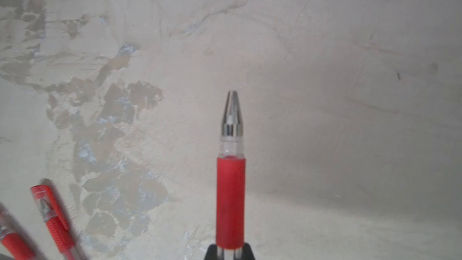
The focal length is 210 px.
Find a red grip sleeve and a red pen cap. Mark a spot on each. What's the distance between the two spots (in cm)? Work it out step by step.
Red grip sleeve: pixel (61, 236), depth ~ 18.4 cm
Red pen cap: pixel (7, 236), depth ~ 19.3 cm
Gap across the image ~ 5.7 cm
Depth gap = 19.3 - 18.4 = 0.9 cm
Total distance = sqrt(gap across the image**2 + depth gap**2) = sqrt(5.7**2 + 0.9**2) = 5.8 cm
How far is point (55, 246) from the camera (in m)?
0.19
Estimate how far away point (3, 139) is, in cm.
22.3
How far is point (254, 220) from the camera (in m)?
0.16
